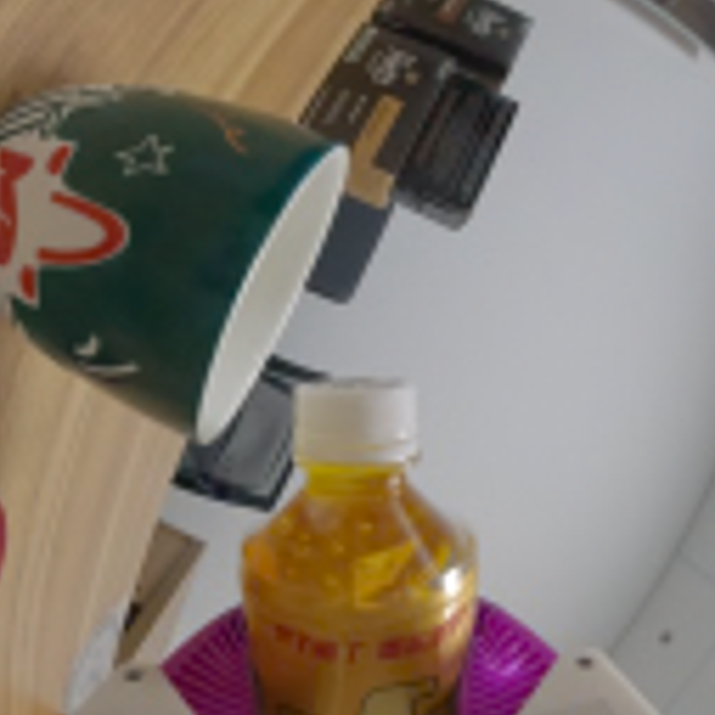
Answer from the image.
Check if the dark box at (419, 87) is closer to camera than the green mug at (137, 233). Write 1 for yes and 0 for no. 0
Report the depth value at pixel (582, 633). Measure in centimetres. 176 centimeters
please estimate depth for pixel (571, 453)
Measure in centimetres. 170 centimeters
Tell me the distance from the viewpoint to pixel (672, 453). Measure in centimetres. 171 centimeters
